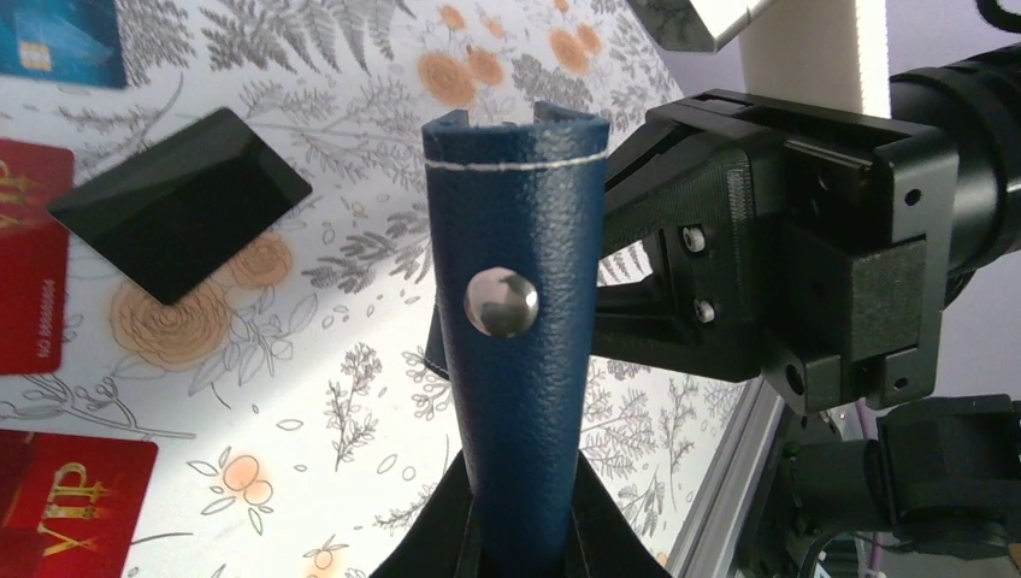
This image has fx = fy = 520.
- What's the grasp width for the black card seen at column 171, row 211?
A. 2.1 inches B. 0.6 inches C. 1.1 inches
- A. 2.1 inches
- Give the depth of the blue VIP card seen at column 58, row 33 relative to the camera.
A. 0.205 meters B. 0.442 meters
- A. 0.205 meters
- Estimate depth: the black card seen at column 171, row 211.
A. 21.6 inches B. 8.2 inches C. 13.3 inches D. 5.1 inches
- B. 8.2 inches
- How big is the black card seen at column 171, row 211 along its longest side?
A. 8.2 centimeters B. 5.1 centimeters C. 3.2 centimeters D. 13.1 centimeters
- A. 8.2 centimeters
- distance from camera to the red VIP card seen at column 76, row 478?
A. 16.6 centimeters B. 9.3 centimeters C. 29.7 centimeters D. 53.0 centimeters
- A. 16.6 centimeters
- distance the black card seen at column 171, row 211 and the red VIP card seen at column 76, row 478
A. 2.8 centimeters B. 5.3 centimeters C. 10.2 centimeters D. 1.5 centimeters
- C. 10.2 centimeters
